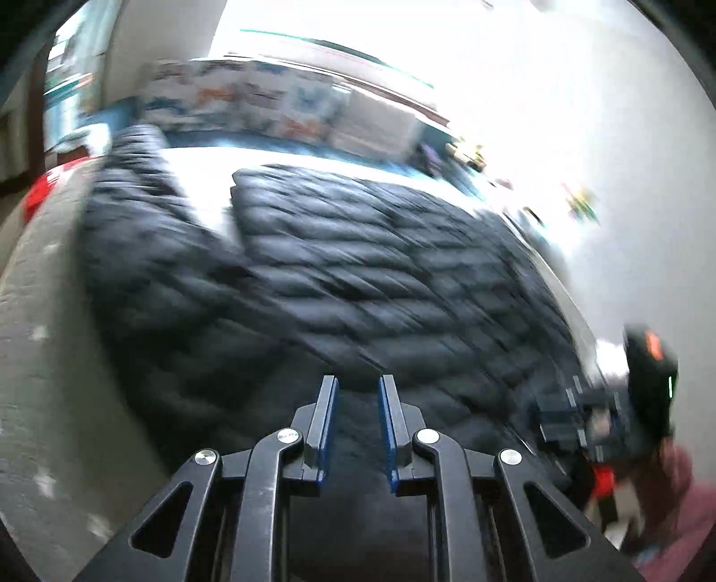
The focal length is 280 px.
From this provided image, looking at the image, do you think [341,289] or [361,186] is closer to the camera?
[341,289]

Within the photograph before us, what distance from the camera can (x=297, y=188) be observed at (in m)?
0.35

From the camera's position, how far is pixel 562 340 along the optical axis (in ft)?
1.12

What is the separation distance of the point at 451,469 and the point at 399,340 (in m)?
0.18

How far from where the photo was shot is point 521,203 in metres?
1.52

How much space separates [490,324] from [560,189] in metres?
1.66

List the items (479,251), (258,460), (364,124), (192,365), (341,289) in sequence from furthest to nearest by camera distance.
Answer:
(364,124), (479,251), (341,289), (192,365), (258,460)

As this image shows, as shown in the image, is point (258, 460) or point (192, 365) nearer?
point (258, 460)

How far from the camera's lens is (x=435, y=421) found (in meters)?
0.20

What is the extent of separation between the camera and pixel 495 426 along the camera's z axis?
216mm

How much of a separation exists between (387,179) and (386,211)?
155 millimetres

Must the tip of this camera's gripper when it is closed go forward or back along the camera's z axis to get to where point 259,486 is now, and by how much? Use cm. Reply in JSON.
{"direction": "back", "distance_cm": 7.8}

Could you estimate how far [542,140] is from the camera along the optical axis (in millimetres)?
1403

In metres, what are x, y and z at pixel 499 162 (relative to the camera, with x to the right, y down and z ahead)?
(1.200, -1.208, 1.814)

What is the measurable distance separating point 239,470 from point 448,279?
33.4 cm

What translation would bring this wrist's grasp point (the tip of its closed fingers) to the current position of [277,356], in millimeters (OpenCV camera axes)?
(-48, -5, 40)

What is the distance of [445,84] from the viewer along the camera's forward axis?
2113mm

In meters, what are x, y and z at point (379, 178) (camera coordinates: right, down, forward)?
(0.051, -0.256, 0.498)

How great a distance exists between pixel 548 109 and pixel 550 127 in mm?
167

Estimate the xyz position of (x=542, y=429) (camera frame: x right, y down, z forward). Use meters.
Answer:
(0.208, 0.132, 0.231)

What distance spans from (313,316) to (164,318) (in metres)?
0.11

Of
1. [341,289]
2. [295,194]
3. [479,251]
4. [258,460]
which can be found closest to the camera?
[258,460]

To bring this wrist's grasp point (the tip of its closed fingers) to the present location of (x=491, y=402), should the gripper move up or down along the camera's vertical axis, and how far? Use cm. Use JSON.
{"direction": "down", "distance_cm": 5.6}

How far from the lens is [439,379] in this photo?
0.23 meters

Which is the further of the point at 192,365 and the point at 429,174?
the point at 429,174

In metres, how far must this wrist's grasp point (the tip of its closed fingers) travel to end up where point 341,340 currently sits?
0.08

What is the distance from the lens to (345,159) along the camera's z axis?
1.45m
